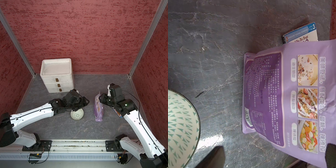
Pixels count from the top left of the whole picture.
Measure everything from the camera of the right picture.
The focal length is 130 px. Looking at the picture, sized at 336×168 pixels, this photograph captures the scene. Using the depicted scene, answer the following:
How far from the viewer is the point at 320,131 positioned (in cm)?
15.9

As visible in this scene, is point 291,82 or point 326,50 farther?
point 291,82

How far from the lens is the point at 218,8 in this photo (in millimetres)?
254

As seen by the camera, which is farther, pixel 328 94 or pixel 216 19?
pixel 216 19

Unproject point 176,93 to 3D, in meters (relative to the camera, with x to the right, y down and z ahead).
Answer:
(-0.087, 0.009, 0.175)

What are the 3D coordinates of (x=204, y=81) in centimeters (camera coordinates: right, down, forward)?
(-8.2, -0.5, 25.3)

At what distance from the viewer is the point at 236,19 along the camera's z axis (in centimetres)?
27.6

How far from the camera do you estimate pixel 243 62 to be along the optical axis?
29.3 centimetres

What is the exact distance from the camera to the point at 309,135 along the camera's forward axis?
0.168m

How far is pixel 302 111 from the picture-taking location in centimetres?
17.1

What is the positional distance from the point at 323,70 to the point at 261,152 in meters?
0.266

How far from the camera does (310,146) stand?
0.169 metres

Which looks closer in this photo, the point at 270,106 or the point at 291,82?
the point at 291,82

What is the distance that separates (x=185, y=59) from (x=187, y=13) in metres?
0.070

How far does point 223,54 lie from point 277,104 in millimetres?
144

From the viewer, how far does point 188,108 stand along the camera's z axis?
0.624 ft

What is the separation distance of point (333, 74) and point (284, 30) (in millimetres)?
246

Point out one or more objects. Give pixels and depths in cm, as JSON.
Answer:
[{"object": "blue dog book", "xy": [302, 35], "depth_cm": 38.3}, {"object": "pouch", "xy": [312, 98], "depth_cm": 16.3}]
